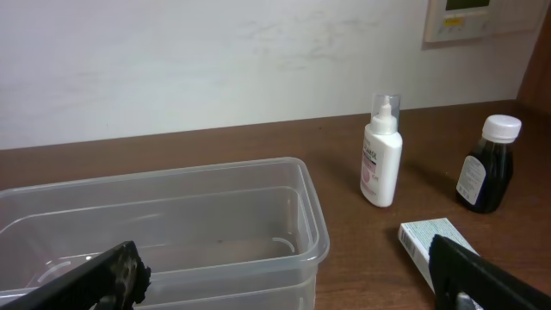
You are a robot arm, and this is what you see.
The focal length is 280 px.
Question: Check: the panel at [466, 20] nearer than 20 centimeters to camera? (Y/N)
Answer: N

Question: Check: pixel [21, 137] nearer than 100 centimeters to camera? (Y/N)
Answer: Y

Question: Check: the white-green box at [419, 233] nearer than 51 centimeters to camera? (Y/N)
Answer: Y

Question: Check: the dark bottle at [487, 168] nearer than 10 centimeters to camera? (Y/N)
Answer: N

